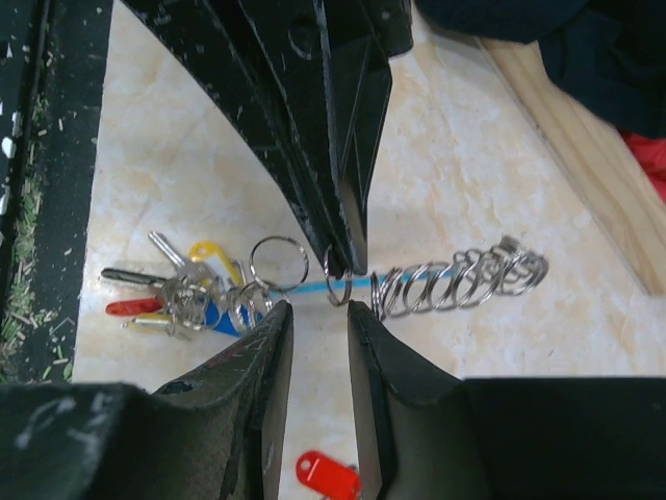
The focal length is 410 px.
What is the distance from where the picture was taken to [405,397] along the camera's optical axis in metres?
0.065

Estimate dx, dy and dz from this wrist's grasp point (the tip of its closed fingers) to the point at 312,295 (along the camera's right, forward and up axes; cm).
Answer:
(-1.0, 13.8, -0.9)

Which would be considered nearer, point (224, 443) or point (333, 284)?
point (224, 443)

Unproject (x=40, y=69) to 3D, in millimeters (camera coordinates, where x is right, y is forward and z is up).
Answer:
(-191, 263, 120)

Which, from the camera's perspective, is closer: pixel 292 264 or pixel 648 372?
pixel 292 264

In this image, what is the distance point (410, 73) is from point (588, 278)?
24.9 cm

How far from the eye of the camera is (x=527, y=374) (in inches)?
13.35

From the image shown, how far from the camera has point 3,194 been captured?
0.231 meters

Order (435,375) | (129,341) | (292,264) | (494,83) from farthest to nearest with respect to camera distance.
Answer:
(494,83)
(292,264)
(129,341)
(435,375)

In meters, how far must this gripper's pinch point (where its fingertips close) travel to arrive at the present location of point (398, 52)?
0.099

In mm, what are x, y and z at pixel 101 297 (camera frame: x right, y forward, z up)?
(-139, 243, -26)

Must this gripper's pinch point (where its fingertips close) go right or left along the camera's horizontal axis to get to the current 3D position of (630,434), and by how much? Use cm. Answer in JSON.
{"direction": "right", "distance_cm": 2.7}

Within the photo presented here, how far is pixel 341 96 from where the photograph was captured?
131 millimetres

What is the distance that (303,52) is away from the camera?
10.1 centimetres

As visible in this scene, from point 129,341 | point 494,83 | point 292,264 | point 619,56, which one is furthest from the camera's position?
point 494,83

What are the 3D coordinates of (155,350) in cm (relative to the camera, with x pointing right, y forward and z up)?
(-10.9, 24.8, -5.9)

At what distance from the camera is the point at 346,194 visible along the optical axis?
132 millimetres

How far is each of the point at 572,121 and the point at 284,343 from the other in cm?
35.2

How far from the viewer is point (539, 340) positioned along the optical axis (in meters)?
0.348

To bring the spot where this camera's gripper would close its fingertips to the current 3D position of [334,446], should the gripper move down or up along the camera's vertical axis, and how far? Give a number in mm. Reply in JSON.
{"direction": "down", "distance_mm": 111}

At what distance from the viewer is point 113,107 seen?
26.0cm

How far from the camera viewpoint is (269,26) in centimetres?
9.6

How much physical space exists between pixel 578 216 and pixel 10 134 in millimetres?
449

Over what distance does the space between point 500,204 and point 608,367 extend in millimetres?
183

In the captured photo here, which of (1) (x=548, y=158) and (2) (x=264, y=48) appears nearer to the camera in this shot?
(2) (x=264, y=48)

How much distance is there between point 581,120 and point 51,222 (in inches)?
16.07

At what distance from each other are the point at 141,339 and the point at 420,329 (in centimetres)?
19.5
